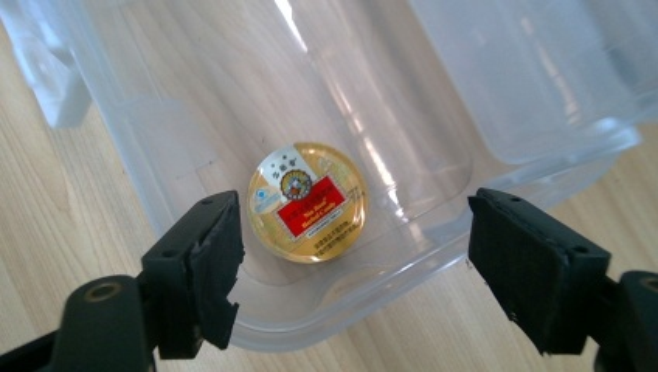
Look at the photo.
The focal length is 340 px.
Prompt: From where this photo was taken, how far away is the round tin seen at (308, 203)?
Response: The camera is separated from the round tin seen at (308, 203) by 19.4cm.

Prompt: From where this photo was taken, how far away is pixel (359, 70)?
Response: The camera is separated from pixel (359, 70) by 23.6cm.

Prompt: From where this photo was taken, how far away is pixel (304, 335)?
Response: The camera is separated from pixel (304, 335) by 20.5cm.

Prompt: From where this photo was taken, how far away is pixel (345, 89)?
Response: The camera is separated from pixel (345, 89) by 23.3cm.

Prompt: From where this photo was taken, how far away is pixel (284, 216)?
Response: The camera is separated from pixel (284, 216) by 19.3cm.

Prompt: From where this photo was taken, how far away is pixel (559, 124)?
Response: The camera is separated from pixel (559, 124) by 25.5cm.

